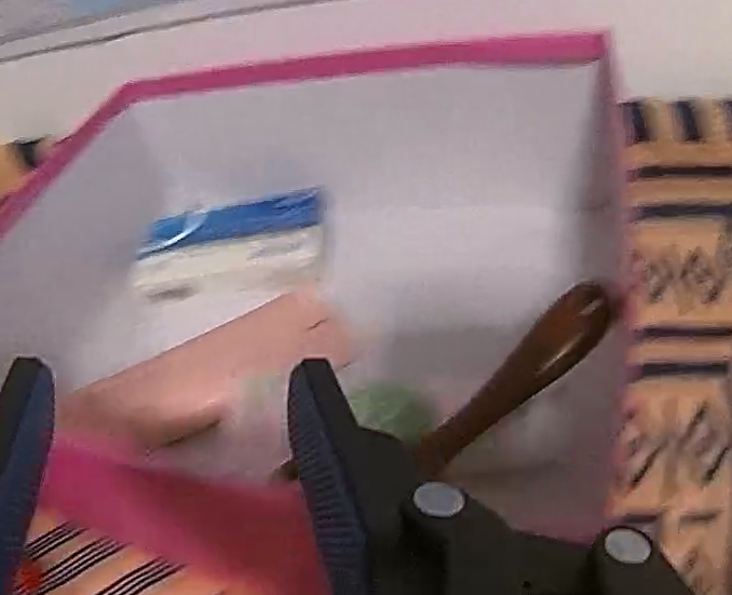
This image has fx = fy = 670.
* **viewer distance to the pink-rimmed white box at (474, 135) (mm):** 348
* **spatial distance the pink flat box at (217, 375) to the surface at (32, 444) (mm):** 219
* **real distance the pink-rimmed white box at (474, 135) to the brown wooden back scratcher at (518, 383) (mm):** 156
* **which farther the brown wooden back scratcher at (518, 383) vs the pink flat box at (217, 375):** pink flat box
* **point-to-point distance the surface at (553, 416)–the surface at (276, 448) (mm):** 119
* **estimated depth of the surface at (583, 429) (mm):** 269
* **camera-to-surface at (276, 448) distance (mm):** 276
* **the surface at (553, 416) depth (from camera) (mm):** 278
